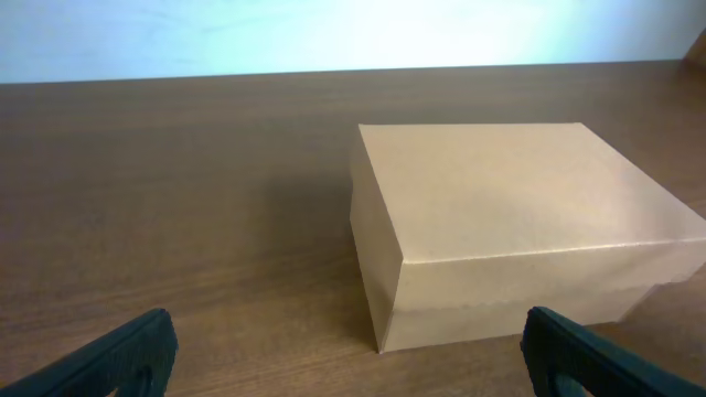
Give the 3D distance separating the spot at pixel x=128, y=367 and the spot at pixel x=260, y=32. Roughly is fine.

Roughly 0.56 m in a straight line.

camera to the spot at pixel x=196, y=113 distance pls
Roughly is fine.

The depth is 0.47 m.

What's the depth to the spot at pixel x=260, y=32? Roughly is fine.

Its depth is about 0.54 m.

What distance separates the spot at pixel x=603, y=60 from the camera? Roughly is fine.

Its depth is about 0.76 m.

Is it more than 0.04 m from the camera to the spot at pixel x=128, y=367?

yes

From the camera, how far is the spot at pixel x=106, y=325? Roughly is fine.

Looks like 0.24 m.

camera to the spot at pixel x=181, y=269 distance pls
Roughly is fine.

Close to 0.28 m.

